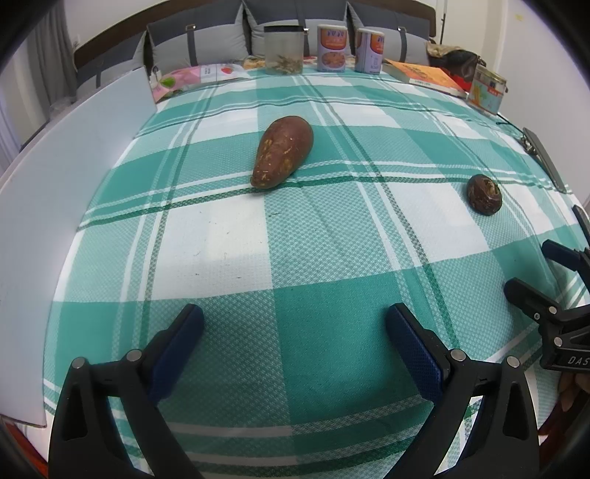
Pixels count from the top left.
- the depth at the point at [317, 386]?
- 8.9 cm
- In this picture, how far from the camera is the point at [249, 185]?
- 16.8 cm
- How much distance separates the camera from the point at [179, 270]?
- 12.8 cm
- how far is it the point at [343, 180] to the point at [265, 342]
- 12.7 cm
